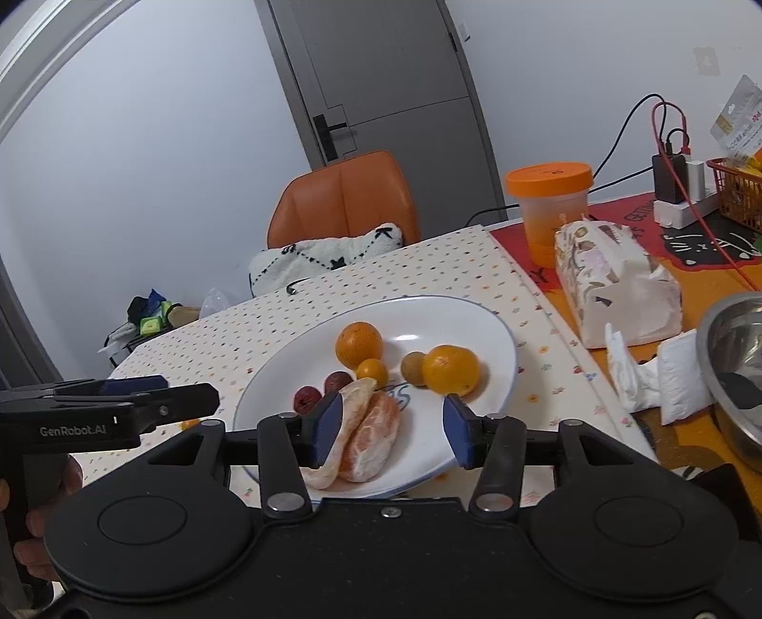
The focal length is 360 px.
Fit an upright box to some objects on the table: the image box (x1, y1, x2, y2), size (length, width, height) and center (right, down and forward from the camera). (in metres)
- crumpled white tissue: [605, 323, 713, 425]; [0.080, 0.038, 0.037]; [0.166, 0.040, 0.161] m

